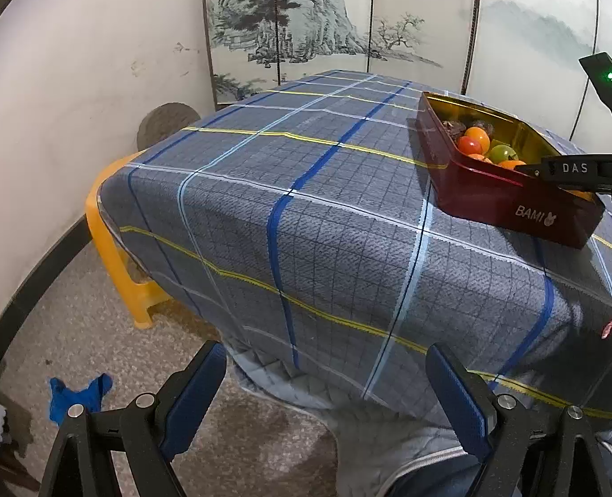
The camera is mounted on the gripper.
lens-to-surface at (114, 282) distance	68.5 cm
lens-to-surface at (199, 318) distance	84.1 cm
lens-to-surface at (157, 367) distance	71.1 cm
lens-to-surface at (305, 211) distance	19.8 cm
